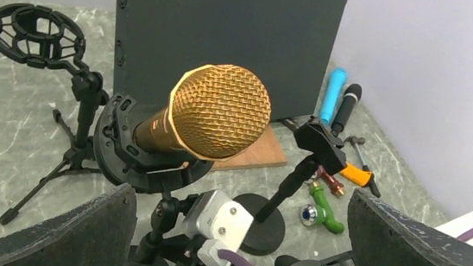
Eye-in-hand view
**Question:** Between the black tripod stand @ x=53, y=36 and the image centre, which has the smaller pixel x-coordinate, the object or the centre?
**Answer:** the object

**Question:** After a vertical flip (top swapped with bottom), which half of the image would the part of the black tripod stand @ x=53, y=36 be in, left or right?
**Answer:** left

